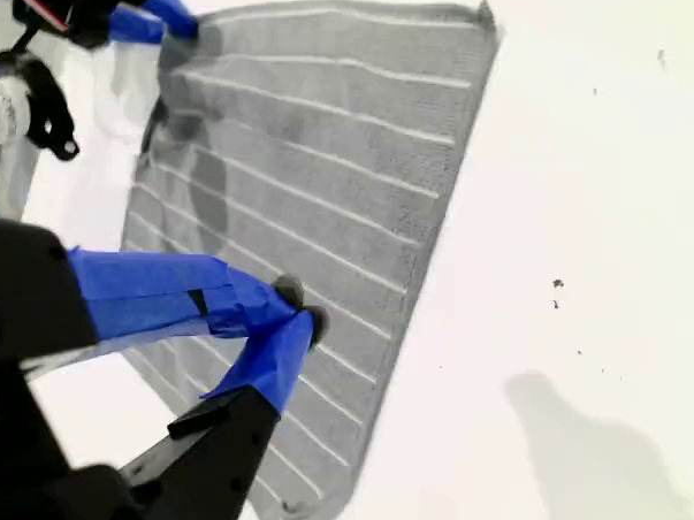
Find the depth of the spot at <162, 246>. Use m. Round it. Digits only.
0.42

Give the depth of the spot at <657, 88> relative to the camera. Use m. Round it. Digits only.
0.18

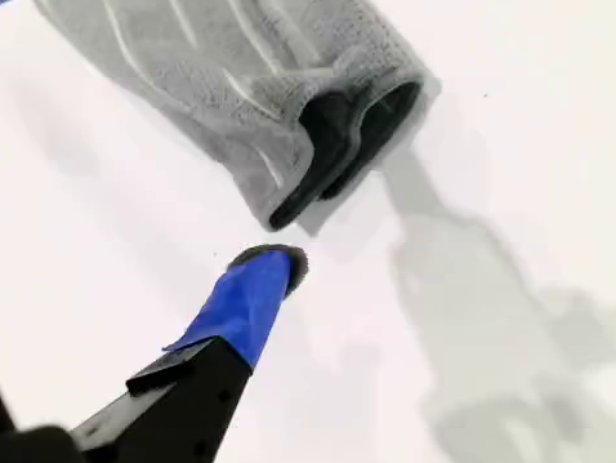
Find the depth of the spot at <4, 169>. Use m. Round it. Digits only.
0.34

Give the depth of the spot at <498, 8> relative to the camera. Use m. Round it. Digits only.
0.19

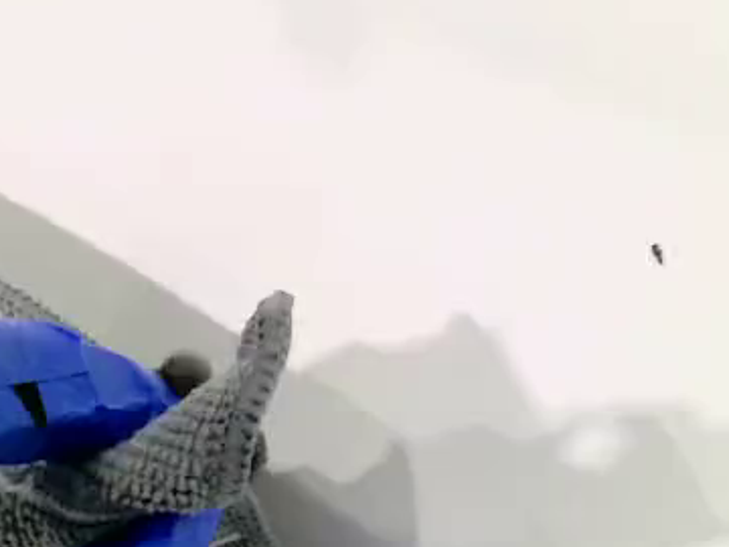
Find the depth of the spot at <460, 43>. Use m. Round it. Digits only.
0.14

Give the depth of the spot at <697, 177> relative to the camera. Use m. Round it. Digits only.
0.14

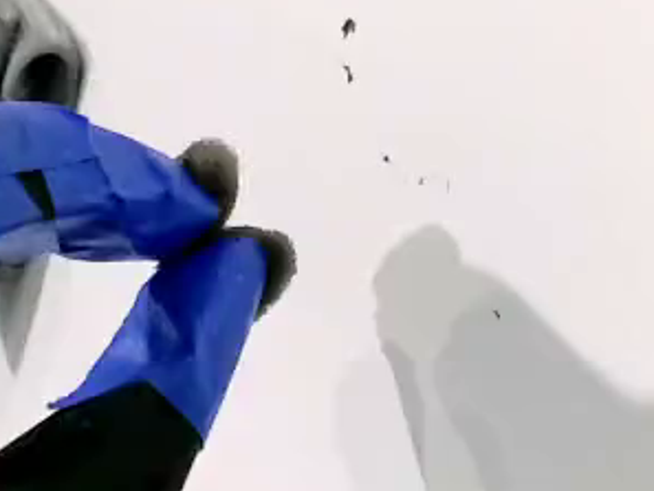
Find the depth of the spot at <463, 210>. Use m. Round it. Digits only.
0.15

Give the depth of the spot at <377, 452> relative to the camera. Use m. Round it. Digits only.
0.16

